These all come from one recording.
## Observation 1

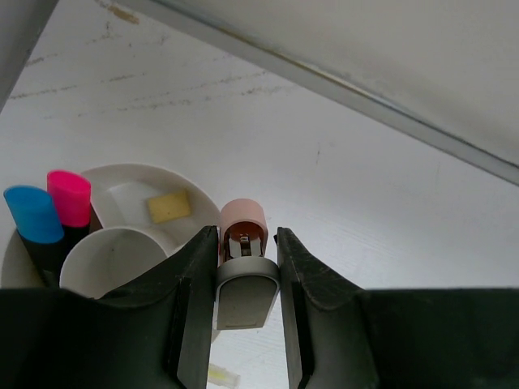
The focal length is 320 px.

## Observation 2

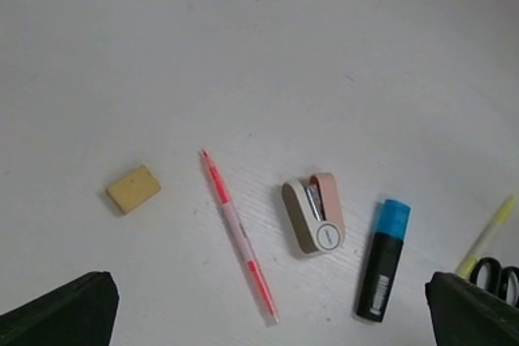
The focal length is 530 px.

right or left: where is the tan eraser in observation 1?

Left

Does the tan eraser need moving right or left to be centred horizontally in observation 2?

Right

